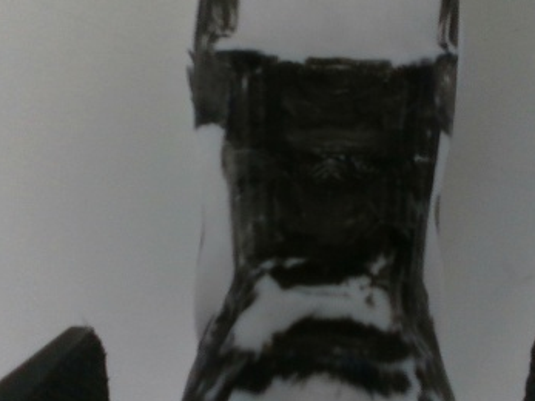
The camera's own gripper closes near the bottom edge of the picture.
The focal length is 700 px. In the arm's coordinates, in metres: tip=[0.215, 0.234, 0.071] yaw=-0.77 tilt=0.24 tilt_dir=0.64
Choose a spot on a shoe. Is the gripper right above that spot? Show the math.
Shoe: at (318, 208)
Spot straight below the gripper: (313, 384)
Offset right in the image ≈ 0.000 m
Offset up in the image ≈ 0.030 m
Image right, in the arm's axes = (cos(yaw), sin(yaw)) = (cos(-0.77), sin(-0.77)) = (0.718, -0.696)
Image up, in the arm's axes = (-sin(yaw), cos(yaw)) = (0.696, 0.718)
Move = offset right · image right + offset up · image up = 0.000 · (0.718, -0.696) + 0.030 · (0.696, 0.718) = (0.021, 0.022) m
New position = tip + move = (0.215, 0.234) + (0.021, 0.022) = (0.236, 0.256) m
Distance to move = √(0.021² + 0.022²) = 0.030 m
Lined up (within 0.02 m)? 0.030 ≥ 0.02, so no
